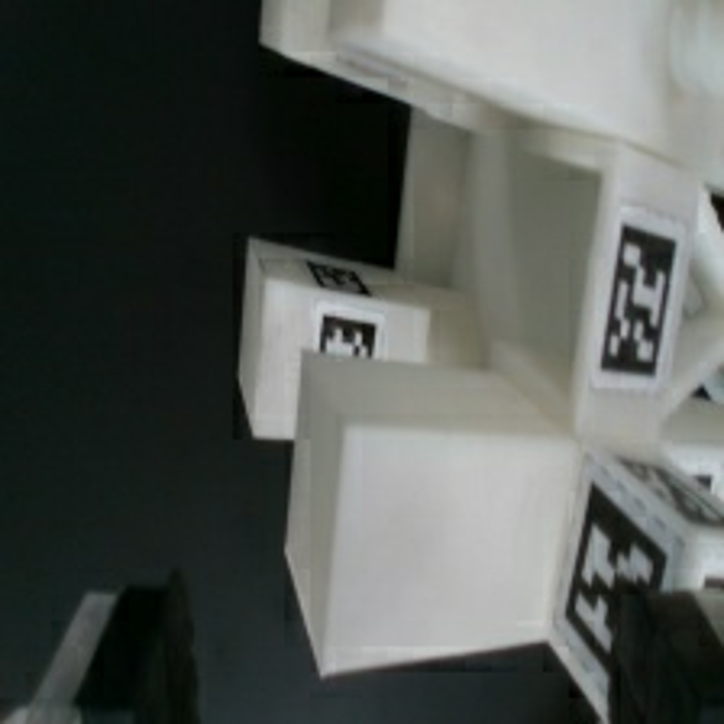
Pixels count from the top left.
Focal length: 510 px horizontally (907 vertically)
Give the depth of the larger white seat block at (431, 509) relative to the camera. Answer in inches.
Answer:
around 4.3 in
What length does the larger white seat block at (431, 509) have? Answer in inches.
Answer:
around 2.7 in
